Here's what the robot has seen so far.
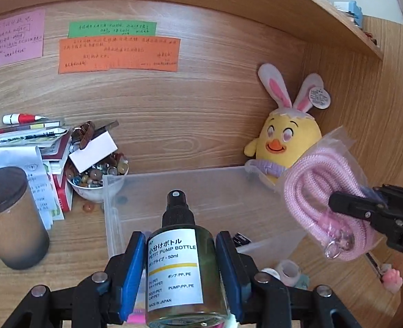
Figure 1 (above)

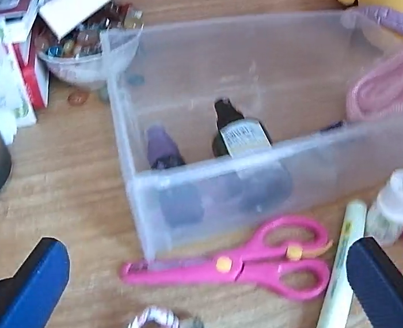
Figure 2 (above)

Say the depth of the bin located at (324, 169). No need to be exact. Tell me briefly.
Roughly 21 centimetres.
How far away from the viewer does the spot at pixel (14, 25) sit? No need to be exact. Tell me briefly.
24 centimetres or so.
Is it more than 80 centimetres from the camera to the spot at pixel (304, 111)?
No
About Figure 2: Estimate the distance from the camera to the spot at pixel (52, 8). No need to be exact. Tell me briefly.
The camera is 27 centimetres from the spot at pixel (52, 8).
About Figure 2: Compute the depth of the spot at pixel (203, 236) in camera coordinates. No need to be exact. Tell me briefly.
It's about 22 centimetres away.
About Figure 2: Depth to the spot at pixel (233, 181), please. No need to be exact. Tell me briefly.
Its depth is about 18 centimetres.
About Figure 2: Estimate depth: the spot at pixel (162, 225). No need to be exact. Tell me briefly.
That's 19 centimetres.
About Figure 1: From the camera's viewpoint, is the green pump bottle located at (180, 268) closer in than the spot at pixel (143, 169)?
Yes
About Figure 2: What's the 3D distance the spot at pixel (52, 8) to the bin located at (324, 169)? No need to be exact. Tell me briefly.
26 centimetres
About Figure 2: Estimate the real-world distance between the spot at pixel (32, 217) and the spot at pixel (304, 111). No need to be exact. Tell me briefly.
I get 25 centimetres.
